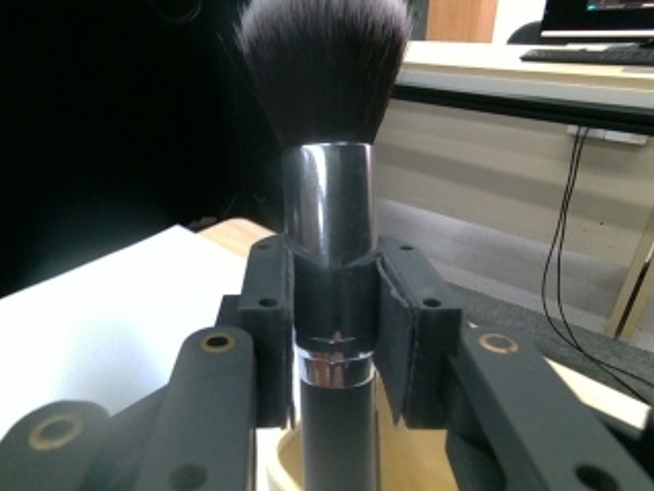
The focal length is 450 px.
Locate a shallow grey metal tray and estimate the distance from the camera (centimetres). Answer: I don't see a shallow grey metal tray.
I'd like the distance from the camera to the point at column 573, row 197. Answer: 128.3 centimeters
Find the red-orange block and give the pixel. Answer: This image doesn't seem to have a red-orange block in it.
What depth does the camera see the point at column 148, row 254 at? Answer: 53.5 centimeters
Is the makeup brush less than 6.1 centimeters away from where the picture was taken? (yes/no) Answer: No
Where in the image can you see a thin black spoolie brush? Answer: I can't see the thin black spoolie brush here.
